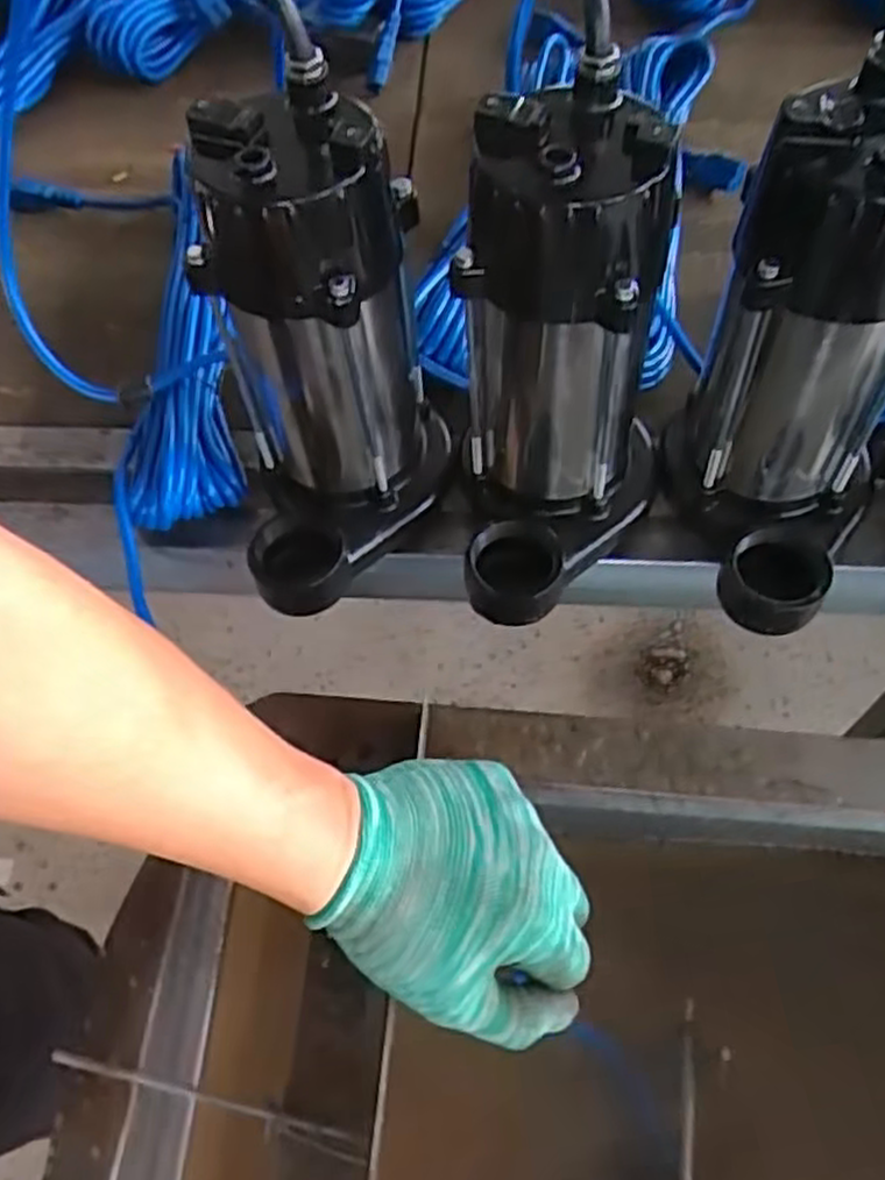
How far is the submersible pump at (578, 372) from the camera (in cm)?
44.6
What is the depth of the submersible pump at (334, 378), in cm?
45.8
